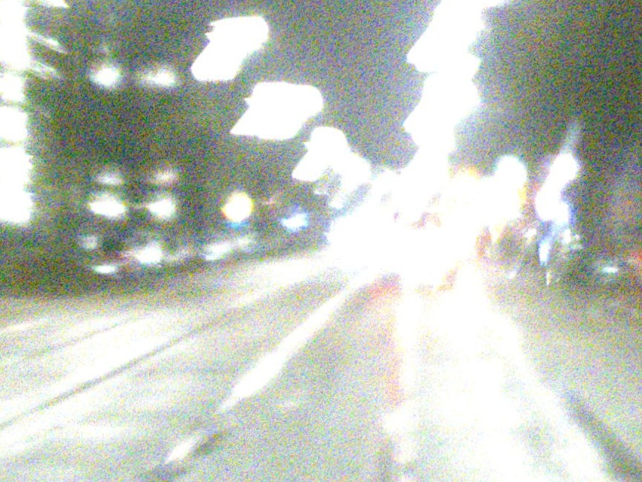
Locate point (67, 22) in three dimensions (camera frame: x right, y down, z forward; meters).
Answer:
(-6.99, -5.97, 71.42)

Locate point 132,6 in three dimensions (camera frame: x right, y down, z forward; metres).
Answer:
(-5.25, -6.48, 71.94)

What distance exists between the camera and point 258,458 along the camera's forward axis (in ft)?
53.5

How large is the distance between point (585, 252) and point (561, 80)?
5.08 metres

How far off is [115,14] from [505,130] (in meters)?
11.7

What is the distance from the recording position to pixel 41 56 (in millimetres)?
72342

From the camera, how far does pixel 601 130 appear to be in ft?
243

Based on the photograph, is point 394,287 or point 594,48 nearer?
point 394,287

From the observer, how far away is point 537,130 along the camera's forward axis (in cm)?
7422

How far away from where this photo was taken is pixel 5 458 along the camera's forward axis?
1772 cm

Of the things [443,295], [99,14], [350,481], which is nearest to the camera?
[350,481]

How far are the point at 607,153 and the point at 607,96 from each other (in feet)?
5.31

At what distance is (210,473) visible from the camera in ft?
50.4

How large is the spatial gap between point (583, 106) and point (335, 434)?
184 ft

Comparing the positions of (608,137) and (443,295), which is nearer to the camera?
(443,295)

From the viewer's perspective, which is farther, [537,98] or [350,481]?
[537,98]

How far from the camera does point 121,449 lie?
17525mm

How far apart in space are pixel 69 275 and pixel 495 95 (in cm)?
1493

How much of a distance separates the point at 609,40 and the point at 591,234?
5591 millimetres

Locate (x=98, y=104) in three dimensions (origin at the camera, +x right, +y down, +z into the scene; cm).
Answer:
(-621, -379, 7232)

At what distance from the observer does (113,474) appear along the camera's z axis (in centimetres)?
1583

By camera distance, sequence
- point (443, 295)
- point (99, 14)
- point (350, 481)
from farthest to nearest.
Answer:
point (99, 14) > point (443, 295) > point (350, 481)

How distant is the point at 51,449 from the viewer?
16963 mm
